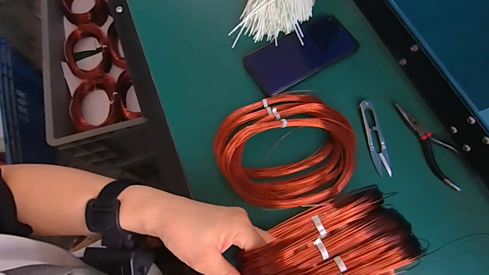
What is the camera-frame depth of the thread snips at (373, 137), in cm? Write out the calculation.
Edges: (363, 100), (383, 176)
Physical size parallel to the image plane ≈ 10.4 cm
Size in the image = √((383 - 363)² + (176 - 100)²) = 79 px
Focal length ≈ 270 px
Depth = focal length · physical size / size in the image = 270 · 10.4 / 79 = 35.5 cm
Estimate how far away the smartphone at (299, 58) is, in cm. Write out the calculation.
Edges: (254, 80), (347, 29)
Physical size parallel to the image plane ≈ 15.6 cm
Size in the image = √((347 - 254)² + (80 - 29)²) = 106 px
Depth = focal length · physical size / size in the image = 270 · 15.6 / 106 = 39.7 cm
